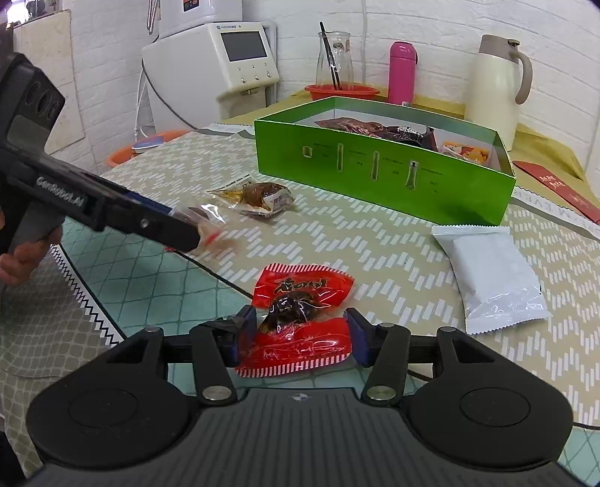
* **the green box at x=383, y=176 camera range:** 10 inches
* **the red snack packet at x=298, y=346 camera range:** 5 inches
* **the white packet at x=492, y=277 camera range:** 6 inches
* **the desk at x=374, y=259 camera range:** 8 inches
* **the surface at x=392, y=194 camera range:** 10 inches
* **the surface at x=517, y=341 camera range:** 6 inches
